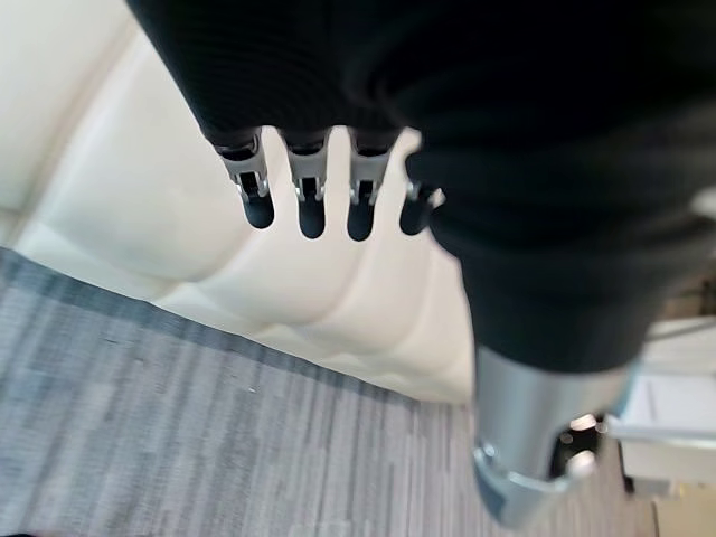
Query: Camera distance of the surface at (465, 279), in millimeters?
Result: 64 millimeters
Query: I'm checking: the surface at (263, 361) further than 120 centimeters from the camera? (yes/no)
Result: No
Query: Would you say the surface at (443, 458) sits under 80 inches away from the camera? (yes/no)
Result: Yes
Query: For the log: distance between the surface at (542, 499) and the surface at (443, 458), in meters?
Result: 1.29 meters
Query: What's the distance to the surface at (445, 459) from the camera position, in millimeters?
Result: 1252 millimeters
